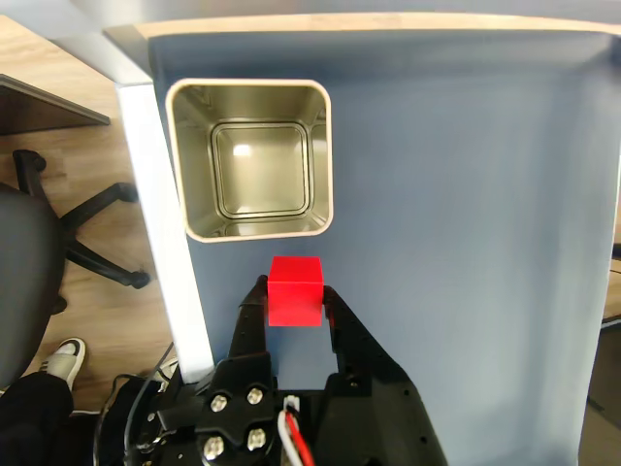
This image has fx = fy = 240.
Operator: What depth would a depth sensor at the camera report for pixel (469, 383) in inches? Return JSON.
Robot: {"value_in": 10.8}
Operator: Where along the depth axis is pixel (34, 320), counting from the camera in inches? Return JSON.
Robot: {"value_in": 17.7}
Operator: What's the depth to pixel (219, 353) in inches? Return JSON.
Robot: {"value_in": 9.0}
